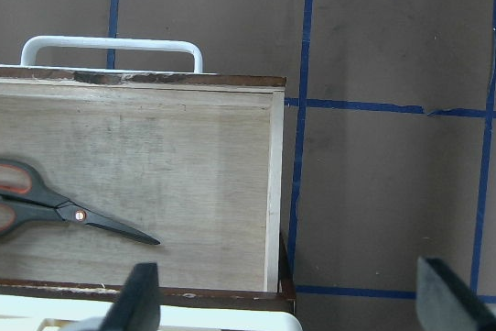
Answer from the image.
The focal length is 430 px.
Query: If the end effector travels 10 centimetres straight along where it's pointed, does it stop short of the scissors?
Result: yep
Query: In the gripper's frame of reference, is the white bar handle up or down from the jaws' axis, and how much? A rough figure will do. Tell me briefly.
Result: Target offset 10 centimetres up.
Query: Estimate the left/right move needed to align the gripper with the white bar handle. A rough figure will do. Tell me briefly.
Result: About 21 centimetres left, I think.
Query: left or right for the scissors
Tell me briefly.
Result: The scissors? left.
